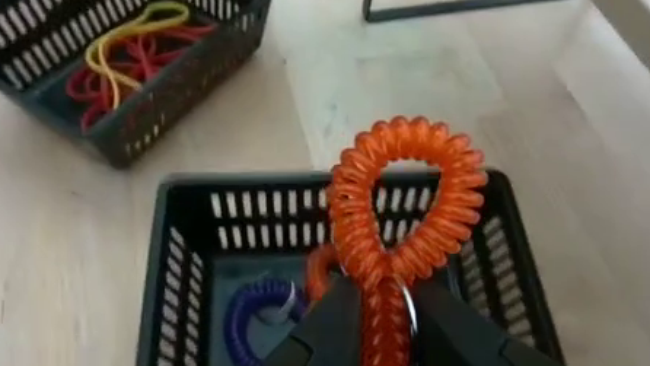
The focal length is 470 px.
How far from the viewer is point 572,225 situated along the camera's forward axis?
0.26 meters

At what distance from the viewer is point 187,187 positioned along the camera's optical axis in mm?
198

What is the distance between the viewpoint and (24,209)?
0.25 m

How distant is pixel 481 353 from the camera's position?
6.4 centimetres

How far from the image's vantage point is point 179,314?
0.19 metres

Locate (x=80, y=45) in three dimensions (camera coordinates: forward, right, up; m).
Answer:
(0.305, -0.153, 0.086)

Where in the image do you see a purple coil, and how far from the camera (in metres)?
[257,314], 0.220 metres

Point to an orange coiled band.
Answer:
(400, 206)

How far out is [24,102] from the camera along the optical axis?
233mm

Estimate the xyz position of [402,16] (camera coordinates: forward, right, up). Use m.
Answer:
(0.349, 0.057, 0.120)

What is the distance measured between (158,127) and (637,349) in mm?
275

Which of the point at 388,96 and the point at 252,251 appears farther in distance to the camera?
the point at 388,96

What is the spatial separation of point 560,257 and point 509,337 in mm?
205

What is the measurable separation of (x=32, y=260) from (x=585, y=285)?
282 millimetres

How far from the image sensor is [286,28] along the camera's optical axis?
1.106 ft

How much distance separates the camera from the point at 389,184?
210 millimetres

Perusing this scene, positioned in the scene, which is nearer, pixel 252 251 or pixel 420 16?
pixel 252 251

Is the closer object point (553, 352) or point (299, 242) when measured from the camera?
point (553, 352)
